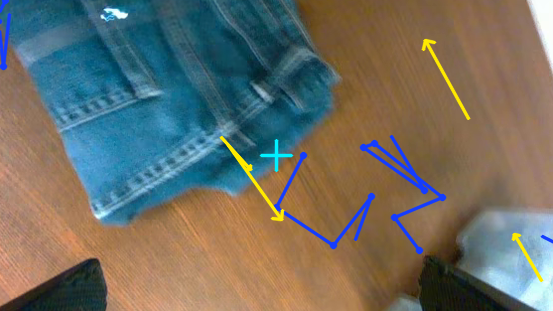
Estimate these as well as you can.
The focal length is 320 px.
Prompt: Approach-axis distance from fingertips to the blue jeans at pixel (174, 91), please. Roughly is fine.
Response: Roughly 14 cm.

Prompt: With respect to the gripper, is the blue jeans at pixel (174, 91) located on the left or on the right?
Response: Left.

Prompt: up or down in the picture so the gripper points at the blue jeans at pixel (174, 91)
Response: Up.

